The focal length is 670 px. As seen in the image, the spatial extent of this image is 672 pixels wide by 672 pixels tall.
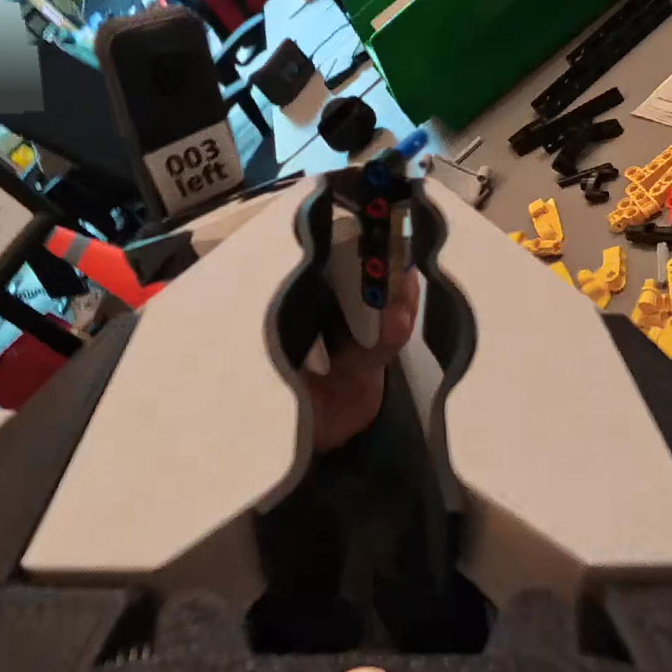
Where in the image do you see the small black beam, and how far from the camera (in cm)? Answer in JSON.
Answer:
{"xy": [377, 236], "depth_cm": 14.9}

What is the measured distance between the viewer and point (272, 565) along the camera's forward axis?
0.077 metres

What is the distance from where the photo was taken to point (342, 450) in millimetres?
330

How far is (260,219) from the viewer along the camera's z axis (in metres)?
0.115

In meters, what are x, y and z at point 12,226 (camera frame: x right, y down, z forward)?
(-0.351, -0.125, 0.745)

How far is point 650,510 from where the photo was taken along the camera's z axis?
2.72 inches

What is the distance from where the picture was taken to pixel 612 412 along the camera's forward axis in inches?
3.11

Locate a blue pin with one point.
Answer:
(411, 143)

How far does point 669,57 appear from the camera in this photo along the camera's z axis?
0.363 m

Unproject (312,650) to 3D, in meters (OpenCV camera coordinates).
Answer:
(-0.008, 0.116, 0.272)

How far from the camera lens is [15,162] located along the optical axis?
334.9 cm

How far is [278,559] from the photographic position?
0.078m
